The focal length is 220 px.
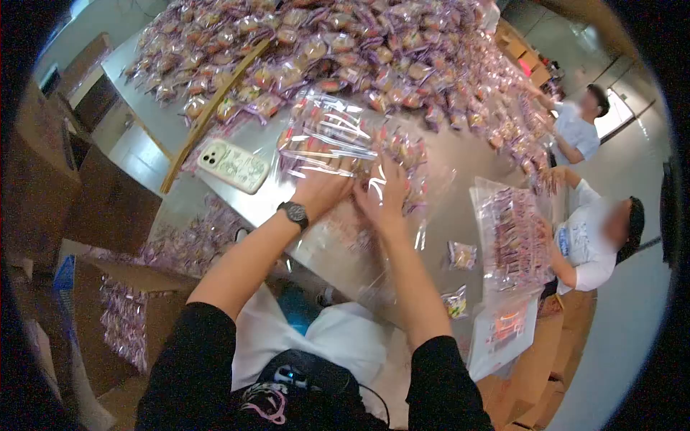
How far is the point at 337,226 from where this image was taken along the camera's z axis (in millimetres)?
466

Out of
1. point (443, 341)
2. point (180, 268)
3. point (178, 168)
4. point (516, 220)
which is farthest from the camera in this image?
point (180, 268)

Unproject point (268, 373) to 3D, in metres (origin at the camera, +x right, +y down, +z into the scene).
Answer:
(-0.161, 0.359, 0.382)

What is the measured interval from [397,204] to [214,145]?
0.420 m

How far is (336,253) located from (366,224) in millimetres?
93

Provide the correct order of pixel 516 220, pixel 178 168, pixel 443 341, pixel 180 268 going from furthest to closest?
pixel 180 268, pixel 516 220, pixel 178 168, pixel 443 341

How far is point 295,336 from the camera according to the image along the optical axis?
467mm

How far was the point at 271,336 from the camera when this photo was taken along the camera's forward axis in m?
0.442

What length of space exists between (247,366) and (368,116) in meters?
0.667

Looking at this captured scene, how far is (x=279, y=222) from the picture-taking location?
0.329m

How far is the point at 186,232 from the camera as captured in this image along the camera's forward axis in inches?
35.42

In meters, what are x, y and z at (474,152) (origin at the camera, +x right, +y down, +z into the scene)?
(0.461, -0.210, 0.642)

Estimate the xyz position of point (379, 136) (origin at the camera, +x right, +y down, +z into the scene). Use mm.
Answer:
(89, -177, 481)

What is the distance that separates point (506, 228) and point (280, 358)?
0.736m

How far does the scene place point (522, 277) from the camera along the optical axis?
19.52 inches

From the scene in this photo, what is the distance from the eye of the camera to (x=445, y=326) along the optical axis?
28.3 centimetres

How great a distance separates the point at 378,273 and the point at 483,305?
0.355 m

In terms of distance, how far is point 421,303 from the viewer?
1.022ft

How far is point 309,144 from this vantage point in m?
0.413

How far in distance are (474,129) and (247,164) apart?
2.445 feet

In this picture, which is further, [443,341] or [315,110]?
[315,110]

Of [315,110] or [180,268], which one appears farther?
[180,268]
